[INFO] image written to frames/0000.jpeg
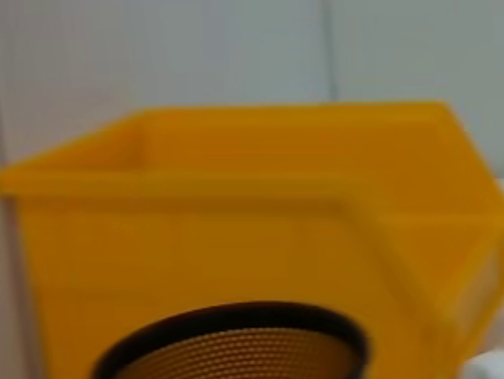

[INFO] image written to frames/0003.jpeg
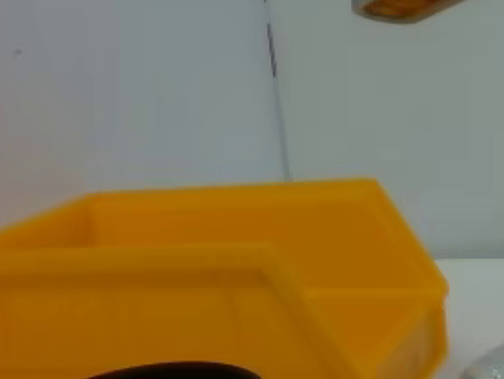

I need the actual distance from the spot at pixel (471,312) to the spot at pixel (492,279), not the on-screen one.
2.9 inches

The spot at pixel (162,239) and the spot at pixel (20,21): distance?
5.8 inches

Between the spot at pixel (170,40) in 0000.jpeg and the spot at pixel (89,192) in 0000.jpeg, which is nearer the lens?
the spot at pixel (89,192) in 0000.jpeg

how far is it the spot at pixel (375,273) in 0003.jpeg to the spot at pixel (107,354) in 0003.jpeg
6.1 inches

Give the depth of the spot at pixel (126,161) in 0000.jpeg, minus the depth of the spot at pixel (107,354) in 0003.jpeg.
3.4 inches

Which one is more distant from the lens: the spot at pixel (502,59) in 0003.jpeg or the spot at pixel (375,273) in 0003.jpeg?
the spot at pixel (502,59) in 0003.jpeg

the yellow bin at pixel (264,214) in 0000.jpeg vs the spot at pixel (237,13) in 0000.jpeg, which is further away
the spot at pixel (237,13) in 0000.jpeg

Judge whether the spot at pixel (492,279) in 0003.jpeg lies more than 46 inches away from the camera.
no

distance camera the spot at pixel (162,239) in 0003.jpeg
25.4 inches

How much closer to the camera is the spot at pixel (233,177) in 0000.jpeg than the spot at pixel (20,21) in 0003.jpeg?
5.6 inches

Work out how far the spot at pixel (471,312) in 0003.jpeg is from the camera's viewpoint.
29.3 inches

